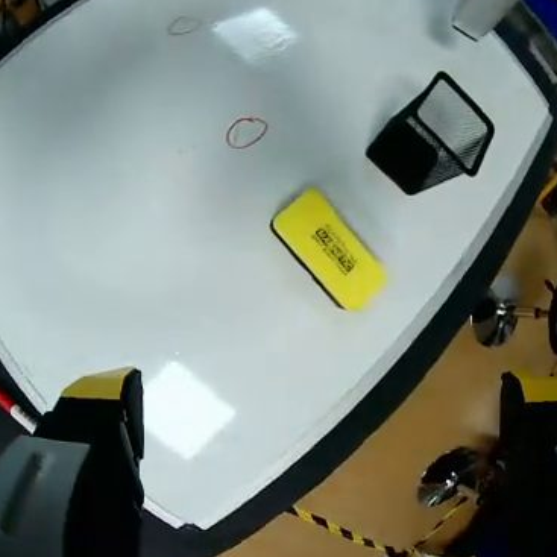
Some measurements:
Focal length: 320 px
the yellow eraser at (x=308, y=226) max extent	0.108 meters.
width (the yellow eraser at (x=308, y=226))	0.051 meters.
